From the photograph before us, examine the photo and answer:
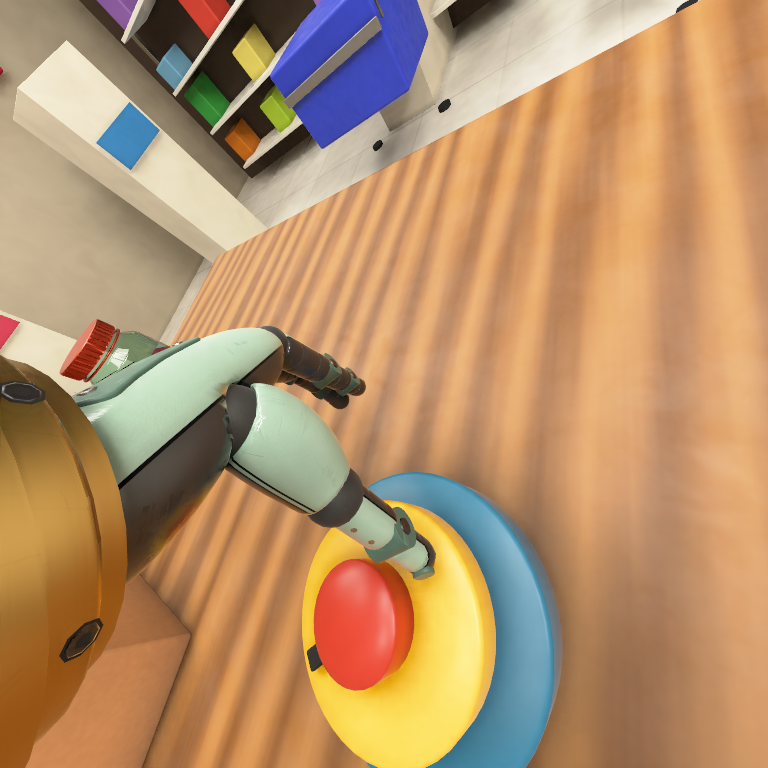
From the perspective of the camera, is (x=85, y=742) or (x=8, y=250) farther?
(x=8, y=250)

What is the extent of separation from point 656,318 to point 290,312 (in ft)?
1.251

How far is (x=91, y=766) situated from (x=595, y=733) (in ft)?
1.124

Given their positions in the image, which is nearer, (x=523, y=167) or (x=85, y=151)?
(x=523, y=167)

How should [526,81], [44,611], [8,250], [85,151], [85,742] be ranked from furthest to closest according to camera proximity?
[8,250] > [85,151] > [526,81] > [85,742] > [44,611]

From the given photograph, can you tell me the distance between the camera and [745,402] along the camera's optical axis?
0.461ft

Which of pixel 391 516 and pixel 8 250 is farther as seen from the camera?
pixel 8 250

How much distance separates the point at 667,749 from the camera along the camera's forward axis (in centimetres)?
11.5

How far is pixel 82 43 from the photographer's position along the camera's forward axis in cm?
324.9

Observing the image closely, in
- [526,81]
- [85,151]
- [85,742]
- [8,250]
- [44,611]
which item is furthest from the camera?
[8,250]

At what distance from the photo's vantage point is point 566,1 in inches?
73.20

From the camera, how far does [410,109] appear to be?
233.3 centimetres

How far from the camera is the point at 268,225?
3272 mm

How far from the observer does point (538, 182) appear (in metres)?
0.264

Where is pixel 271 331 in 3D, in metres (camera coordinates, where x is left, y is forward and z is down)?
(0.043, 0.115, -0.020)

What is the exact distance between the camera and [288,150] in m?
3.844

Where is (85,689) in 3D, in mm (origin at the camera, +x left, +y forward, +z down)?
(215, 218, 220)

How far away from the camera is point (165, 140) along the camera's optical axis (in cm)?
234.3

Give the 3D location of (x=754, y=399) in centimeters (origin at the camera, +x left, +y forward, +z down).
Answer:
(-17.0, 13.9, 0.7)

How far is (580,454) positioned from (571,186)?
0.709ft

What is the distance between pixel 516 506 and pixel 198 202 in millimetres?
3278

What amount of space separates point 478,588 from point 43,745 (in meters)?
0.319

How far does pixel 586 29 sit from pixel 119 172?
307.2 centimetres
